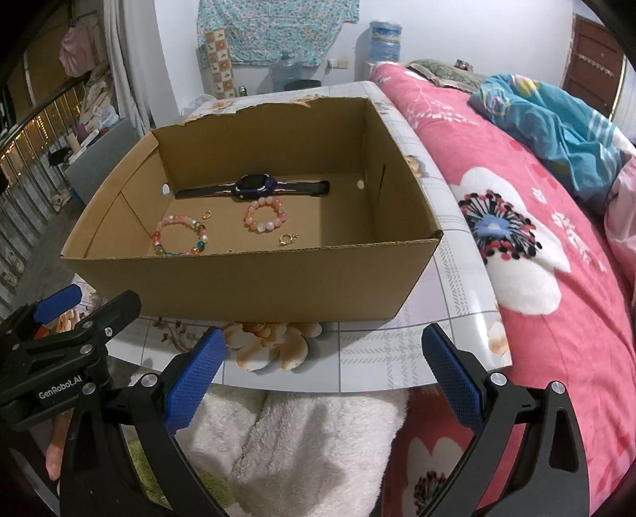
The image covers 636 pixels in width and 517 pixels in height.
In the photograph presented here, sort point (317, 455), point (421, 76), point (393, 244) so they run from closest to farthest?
point (393, 244) → point (317, 455) → point (421, 76)

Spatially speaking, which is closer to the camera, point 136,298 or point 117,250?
point 136,298

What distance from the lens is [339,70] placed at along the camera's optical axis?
5.356ft

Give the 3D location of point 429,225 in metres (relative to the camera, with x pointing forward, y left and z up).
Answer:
(0.124, -0.057, 0.020)

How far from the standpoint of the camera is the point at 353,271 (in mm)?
134

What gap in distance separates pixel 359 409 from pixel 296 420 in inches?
2.04

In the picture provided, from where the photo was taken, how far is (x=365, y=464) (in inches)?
5.94

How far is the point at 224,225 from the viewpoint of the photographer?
0.277 meters

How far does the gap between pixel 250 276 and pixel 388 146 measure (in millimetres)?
151

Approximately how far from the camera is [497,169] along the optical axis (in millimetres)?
294

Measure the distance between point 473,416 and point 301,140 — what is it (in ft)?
1.033

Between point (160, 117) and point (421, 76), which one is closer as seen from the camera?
point (421, 76)

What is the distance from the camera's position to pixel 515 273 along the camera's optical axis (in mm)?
201

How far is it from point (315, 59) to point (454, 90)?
1.574m

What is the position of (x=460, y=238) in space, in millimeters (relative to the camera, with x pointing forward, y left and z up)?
(242, -151, 26)

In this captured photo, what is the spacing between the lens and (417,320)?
202mm

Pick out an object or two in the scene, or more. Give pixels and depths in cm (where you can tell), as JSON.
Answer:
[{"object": "small pink bead bracelet", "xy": [264, 216]}, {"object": "open cardboard box", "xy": [254, 278], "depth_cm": 13.7}, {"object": "dark watch", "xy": [256, 185], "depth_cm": 29.5}, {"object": "large multicoloured bead bracelet", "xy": [181, 235]}, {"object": "pink floral bed", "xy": [557, 259]}]

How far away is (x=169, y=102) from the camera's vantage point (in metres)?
1.279
